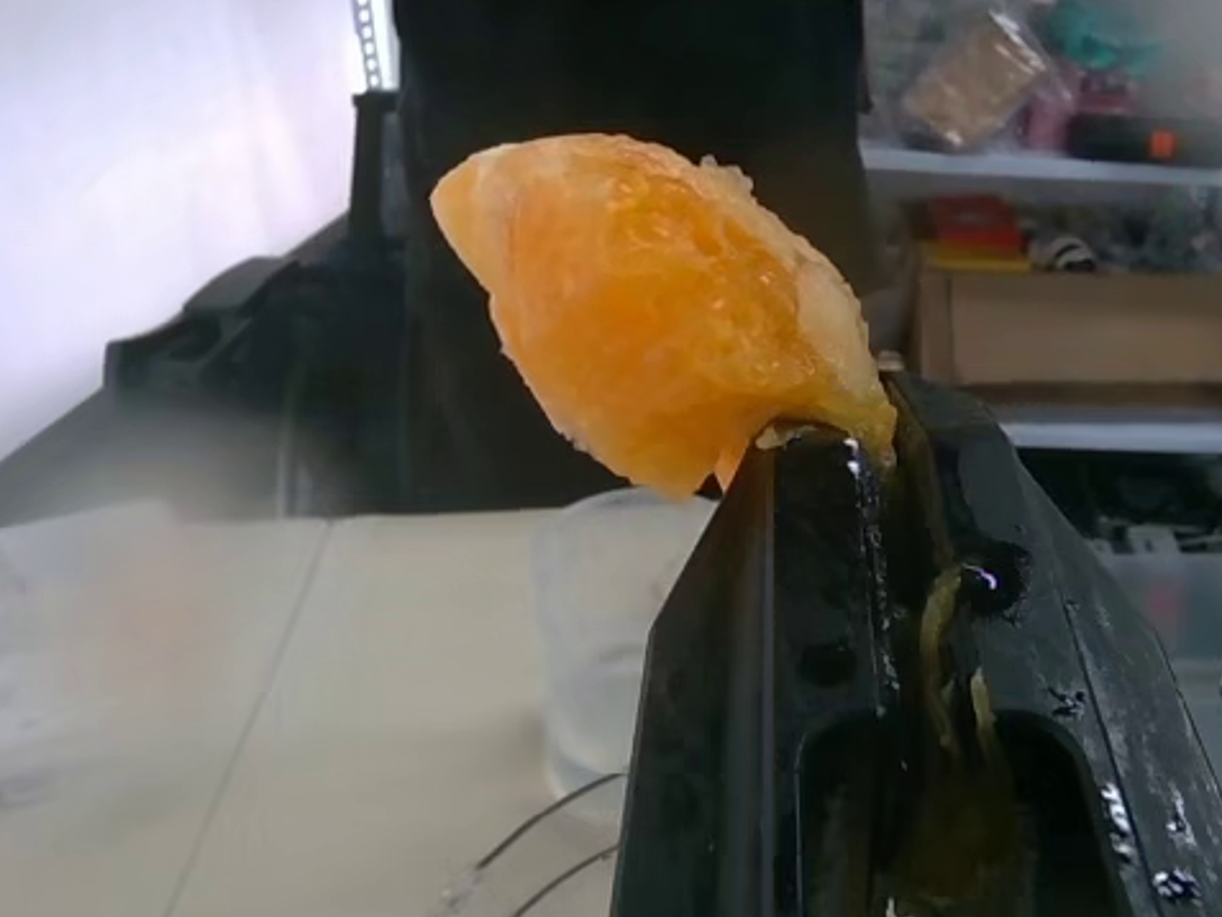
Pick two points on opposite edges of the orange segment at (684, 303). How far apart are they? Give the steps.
Physical span ≈ 3.0 cm
Opposite edges: (529, 385), (806, 241)
Span in pixels = sqrt((806 - 529)^2 + (385 - 241)^2) = 312 px
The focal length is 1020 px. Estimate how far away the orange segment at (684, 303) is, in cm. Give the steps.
Depth = focal length * physical span / span in pixels = 1020 * 3.0 / 312 = 9.8 cm
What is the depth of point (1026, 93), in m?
1.378
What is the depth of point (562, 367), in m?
0.095
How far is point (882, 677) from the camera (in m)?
0.063
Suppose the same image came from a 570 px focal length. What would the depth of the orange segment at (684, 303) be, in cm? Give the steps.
Depth = focal length * physical span / span in pixels = 570 * 3.0 / 312 = 5.5 cm
